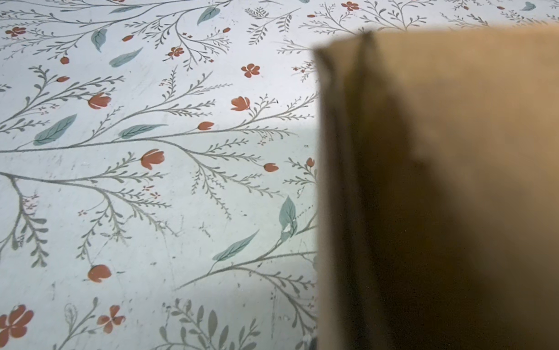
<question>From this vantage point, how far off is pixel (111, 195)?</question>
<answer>8.4 inches</answer>
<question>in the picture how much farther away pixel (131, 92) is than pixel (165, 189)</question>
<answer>2.1 inches</answer>
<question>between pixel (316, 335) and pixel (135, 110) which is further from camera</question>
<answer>pixel (135, 110)</answer>
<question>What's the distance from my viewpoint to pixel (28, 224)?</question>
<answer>8.1 inches</answer>
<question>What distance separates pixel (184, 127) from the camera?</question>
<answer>9.5 inches</answer>
